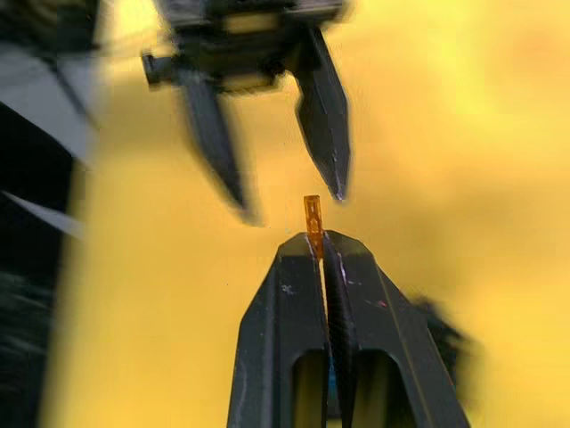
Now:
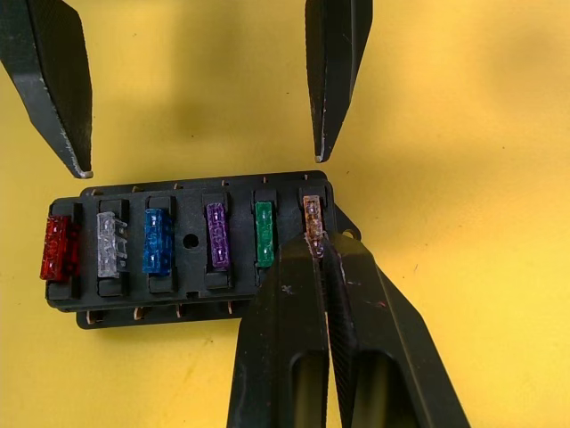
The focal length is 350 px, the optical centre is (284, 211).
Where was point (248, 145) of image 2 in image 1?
hidden
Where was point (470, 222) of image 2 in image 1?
[565, 317]
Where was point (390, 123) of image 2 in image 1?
[473, 250]
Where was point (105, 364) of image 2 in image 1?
out of view
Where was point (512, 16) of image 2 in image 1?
[545, 150]
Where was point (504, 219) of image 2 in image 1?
out of view
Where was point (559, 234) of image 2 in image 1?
out of view
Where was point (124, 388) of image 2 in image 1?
out of view
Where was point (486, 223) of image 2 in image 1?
out of view
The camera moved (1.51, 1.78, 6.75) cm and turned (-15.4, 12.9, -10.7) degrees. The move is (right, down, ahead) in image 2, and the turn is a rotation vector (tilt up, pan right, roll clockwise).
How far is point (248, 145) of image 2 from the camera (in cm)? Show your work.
In image 1: hidden, so can't triangulate
Depth ≈ 14.0 cm
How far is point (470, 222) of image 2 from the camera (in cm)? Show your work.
In image 1: (565, 317)
Lens distortion: too large to triangulate
Depth ≈ 13.3 cm
